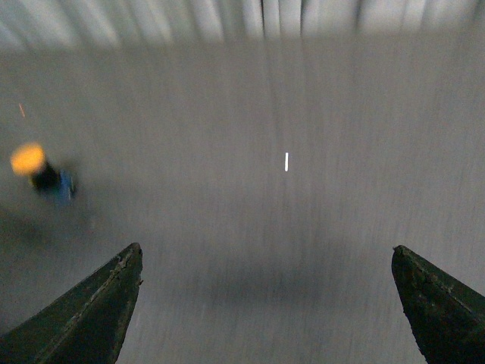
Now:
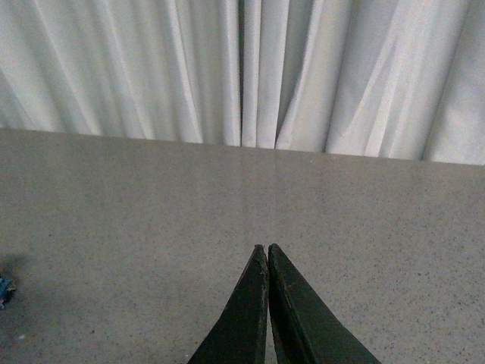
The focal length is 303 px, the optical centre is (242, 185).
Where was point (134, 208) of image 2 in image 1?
[164, 107]
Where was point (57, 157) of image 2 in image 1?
[81, 67]
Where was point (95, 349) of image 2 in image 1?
[150, 226]
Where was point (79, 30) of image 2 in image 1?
out of view
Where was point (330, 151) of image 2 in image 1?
[364, 25]
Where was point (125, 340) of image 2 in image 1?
[174, 218]
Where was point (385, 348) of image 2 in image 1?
[412, 212]
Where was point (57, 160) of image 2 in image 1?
[81, 70]
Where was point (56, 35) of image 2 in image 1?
out of view
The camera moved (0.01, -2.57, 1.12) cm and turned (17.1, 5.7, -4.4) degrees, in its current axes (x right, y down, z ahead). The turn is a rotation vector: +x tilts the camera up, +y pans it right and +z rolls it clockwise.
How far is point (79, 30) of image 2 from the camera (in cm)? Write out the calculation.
Same point in image 1: out of view, so can't triangulate
Depth by eye ~ 60.7 cm
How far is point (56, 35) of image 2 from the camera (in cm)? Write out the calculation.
Same point in image 1: out of view, so can't triangulate
Depth by eye ~ 60.1 cm
